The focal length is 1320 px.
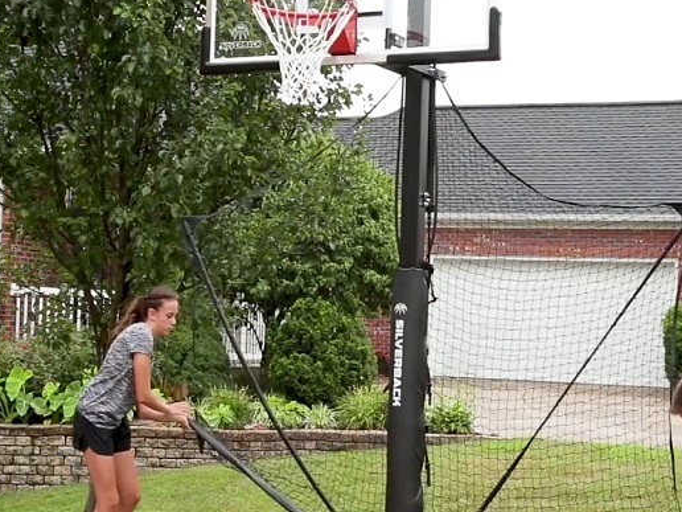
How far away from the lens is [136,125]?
948 centimetres

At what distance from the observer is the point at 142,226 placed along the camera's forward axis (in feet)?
30.6

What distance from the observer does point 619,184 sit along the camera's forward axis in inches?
1002

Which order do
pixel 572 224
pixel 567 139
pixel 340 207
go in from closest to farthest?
pixel 340 207 → pixel 572 224 → pixel 567 139

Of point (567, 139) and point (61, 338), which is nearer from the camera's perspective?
point (61, 338)

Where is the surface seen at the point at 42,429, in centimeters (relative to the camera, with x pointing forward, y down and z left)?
(1345, 176, 303)

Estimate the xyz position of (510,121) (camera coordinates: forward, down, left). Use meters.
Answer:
(28.76, -2.94, -3.70)

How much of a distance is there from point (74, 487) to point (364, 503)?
3.55 metres

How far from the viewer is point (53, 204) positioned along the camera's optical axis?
9631 mm

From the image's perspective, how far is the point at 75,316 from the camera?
1239cm

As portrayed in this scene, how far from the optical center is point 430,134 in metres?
6.94

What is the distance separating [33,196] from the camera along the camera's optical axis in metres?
9.67

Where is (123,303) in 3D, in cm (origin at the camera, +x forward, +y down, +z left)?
(985, 35, 162)

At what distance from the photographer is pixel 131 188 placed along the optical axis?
9628mm

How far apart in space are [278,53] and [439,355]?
11.0m

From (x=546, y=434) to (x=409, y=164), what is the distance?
8525 millimetres

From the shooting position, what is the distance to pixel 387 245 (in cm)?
2039

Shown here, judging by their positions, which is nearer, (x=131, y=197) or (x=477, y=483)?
(x=131, y=197)

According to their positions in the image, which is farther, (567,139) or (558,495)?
(567,139)

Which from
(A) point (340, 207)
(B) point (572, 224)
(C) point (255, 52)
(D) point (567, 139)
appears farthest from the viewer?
(D) point (567, 139)

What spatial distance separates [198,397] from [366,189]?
512cm

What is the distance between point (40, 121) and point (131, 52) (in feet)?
3.22

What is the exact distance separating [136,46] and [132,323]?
239cm
